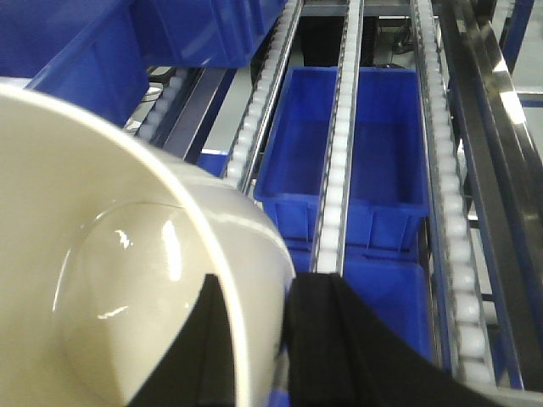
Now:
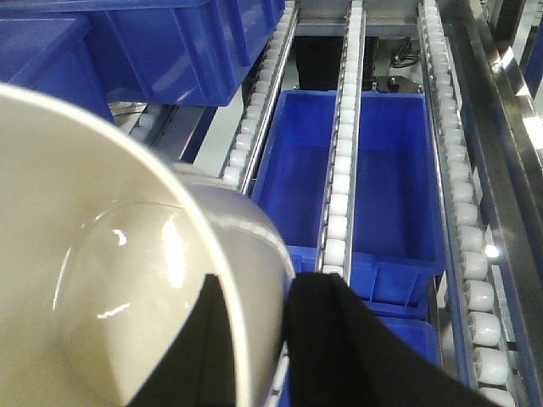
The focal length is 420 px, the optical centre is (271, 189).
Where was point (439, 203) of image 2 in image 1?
[424, 144]
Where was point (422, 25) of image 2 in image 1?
[414, 4]
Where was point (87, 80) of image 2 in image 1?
[130, 44]
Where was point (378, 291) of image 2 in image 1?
[374, 237]
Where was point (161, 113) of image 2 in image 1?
[187, 77]
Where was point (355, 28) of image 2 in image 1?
[355, 6]
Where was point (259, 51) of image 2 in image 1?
[271, 24]
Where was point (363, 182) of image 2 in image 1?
[362, 150]
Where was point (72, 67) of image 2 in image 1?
[120, 31]
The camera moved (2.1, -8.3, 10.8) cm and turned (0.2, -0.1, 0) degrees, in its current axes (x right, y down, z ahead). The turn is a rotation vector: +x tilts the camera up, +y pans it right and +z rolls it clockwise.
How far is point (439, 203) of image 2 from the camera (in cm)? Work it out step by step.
Match in image 1: (424, 144)
Lens distortion: small
Corrected for the turn = (424, 144) rotated by (-0.2, 0.1, 0) degrees = (425, 145)
Shift in y = 145 − 203 = -58 px
Pixels from centre = 145 − 189 = -44 px
Depth = (focal length × move down − pixels from centre × move ahead) ÷ shift = (420 × (-8.3) − (-44) × 10.8) ÷ (-58) = (-3486 − (-475.2)) ÷ (-58) = -3010.8 ÷ (-58) = 51.9 cm
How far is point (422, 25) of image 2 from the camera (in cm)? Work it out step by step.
Match in image 1: (414, 4)
Lens distortion: small
Corrected for the turn = (414, 4) rotated by (-0.2, 0.1, 0) degrees = (415, 6)
Shift in y = 6 − 25 = -19 px
Pixels from centre = 6 − 189 = -183 px
Depth = (focal length × move down − pixels from centre × move ahead) ÷ shift = (420 × (-8.3) − (-183) × 10.8) ÷ (-19) = (-3486 − (-1976.4)) ÷ (-19) = -1509.6 ÷ (-19) = 79.5 cm
